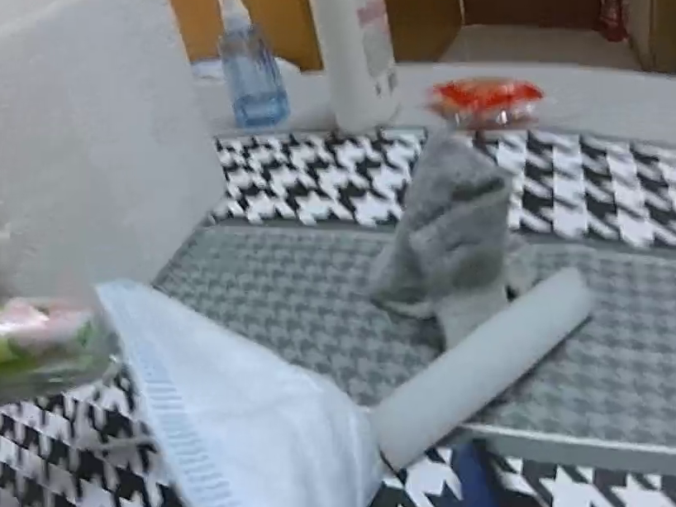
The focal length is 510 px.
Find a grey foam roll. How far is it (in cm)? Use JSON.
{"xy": [483, 368], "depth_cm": 16.7}
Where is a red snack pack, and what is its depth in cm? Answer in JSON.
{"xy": [487, 96], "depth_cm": 32.3}
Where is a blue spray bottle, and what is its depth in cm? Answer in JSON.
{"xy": [248, 62], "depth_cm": 37.4}
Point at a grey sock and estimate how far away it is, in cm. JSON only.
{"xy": [450, 236], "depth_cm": 17.5}
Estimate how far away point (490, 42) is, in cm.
291.1
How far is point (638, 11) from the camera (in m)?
2.291
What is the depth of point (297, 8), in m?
1.250
